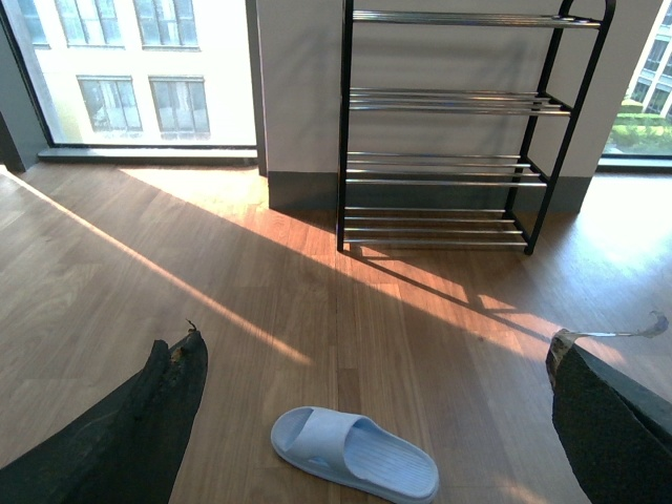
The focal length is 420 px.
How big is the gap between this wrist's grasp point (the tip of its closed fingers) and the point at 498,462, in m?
0.607

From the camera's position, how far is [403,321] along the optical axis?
0.822 m

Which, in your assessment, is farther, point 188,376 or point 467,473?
point 467,473

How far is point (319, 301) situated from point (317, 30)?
668 millimetres

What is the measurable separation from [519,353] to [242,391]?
49.5 cm

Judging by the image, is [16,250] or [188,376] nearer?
[188,376]

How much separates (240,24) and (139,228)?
86.9 centimetres

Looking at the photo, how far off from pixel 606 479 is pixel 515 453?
624mm

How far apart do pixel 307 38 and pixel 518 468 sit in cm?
101.0

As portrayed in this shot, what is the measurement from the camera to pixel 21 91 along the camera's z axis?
1502 millimetres

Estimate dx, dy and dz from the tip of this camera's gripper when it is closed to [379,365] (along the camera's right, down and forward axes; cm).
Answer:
(6.8, 16.7, 63.0)

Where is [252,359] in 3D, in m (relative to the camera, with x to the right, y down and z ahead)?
(-0.146, 0.179, 0.736)

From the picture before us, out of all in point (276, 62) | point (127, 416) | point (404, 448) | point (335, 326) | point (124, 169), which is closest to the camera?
point (127, 416)

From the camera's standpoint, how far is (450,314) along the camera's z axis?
84.2 cm

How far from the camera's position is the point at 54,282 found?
906mm

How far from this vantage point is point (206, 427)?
2.072ft

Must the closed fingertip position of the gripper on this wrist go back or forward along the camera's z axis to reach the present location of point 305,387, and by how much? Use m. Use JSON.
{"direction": "forward", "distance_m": 0.593}

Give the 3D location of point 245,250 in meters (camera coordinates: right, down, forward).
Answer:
(-0.221, -0.018, 1.030)

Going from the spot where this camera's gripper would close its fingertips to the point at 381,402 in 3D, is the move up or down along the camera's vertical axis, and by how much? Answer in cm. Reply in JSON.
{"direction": "down", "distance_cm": 21.2}

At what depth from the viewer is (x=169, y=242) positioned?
106.0cm

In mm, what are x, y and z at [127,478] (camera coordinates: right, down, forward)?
(-34, 36, 67)

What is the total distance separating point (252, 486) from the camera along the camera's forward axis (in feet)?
1.840

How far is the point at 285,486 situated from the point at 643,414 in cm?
57.9

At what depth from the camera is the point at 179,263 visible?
3.200 feet

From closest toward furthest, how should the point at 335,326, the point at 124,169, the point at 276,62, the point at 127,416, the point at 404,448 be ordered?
1. the point at 127,416
2. the point at 404,448
3. the point at 335,326
4. the point at 276,62
5. the point at 124,169

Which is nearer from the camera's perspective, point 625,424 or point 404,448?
point 625,424

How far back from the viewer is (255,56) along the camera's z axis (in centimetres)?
134.6
